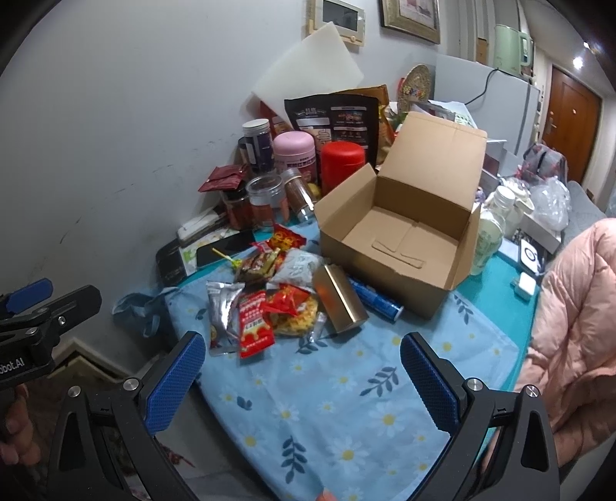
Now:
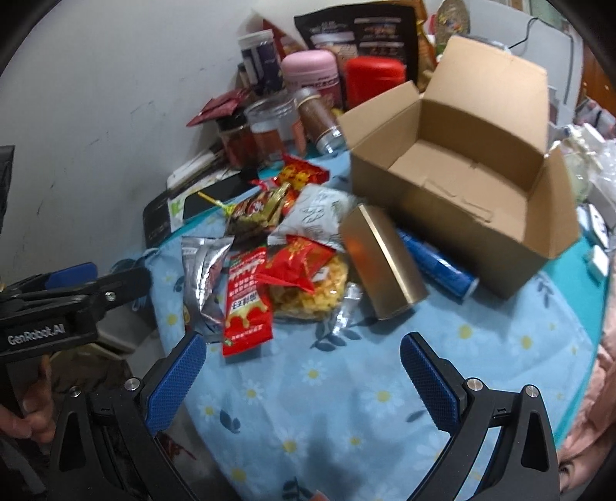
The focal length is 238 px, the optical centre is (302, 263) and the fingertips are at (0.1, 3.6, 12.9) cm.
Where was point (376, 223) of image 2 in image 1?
[334, 276]
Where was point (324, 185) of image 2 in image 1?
[303, 249]
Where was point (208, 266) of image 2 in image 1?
[230, 301]
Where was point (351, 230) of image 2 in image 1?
[319, 280]
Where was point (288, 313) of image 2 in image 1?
[281, 331]
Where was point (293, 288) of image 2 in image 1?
[285, 315]
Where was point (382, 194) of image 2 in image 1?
[340, 256]
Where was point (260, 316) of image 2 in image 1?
[266, 331]
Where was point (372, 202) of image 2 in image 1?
[333, 262]
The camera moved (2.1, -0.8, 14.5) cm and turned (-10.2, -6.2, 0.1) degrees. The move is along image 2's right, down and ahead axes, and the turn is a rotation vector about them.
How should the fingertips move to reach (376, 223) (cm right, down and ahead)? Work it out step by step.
Same point in image 1: (334, 276)
Lens distortion: too large to triangulate
Depth ≈ 20.1 cm
Right of the camera ≈ 6.5 cm
Down from the camera ≈ -3.5 cm
From the fingertips = (right, down, depth) - fingertips = (6.5, -3.5, 20.1) - (0.1, 3.6, 12.9) = (6.4, -7.1, 7.2) cm
Between the fingers? no
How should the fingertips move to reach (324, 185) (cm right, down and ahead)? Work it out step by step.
Same point in image 1: (303, 249)
Lens distortion: too large to triangulate
Depth ≈ 33.1 cm
Right of the camera ≈ 3.2 cm
Down from the camera ≈ -11.3 cm
From the fingertips = (right, down, depth) - fingertips = (3.2, -11.3, 33.1) - (0.1, 3.6, 12.9) = (3.1, -14.9, 20.2) cm
Between the fingers? no
